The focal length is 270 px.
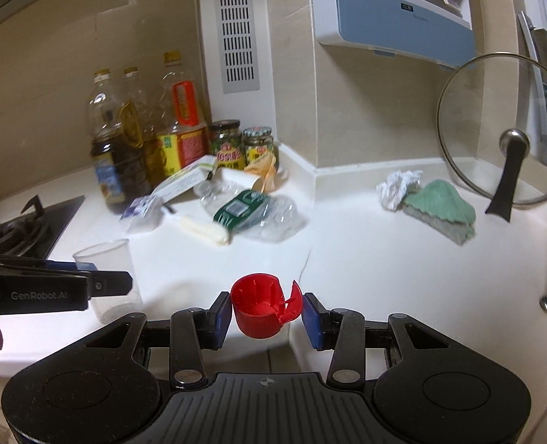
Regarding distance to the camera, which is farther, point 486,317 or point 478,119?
point 478,119

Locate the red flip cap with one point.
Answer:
[259,307]

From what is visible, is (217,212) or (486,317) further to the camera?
(217,212)

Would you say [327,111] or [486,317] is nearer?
[486,317]

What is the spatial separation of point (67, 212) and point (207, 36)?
1.669ft

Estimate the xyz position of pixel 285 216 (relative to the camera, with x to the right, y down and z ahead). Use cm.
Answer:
(1.7, -0.8, 35.9)

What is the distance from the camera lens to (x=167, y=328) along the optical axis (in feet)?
0.27

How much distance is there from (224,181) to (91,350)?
0.44 metres

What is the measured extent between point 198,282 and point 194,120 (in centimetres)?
33.7

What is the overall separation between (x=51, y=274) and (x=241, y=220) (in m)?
0.28

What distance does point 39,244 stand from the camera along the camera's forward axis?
0.39m

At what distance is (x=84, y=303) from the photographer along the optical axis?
0.12 m

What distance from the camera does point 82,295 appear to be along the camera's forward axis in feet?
0.39

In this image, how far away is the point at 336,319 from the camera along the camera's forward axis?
97 millimetres

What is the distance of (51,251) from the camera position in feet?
1.22

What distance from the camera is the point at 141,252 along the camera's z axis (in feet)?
1.17

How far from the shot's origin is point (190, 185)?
45.6 cm

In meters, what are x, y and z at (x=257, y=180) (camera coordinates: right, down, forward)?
(-0.028, -0.070, 0.457)
